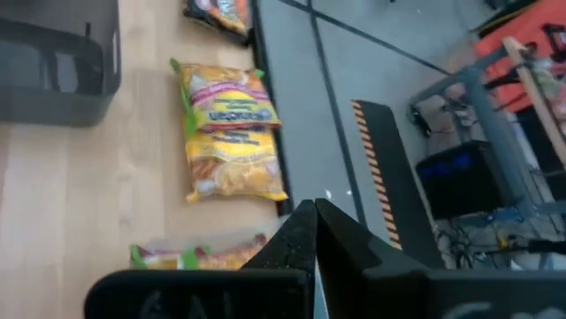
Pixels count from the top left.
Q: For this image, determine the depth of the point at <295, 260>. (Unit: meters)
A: roughly 0.06 metres
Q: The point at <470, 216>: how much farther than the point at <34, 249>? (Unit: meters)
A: roughly 1.85 metres
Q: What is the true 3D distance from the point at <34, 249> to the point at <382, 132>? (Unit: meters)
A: roughly 2.18 metres
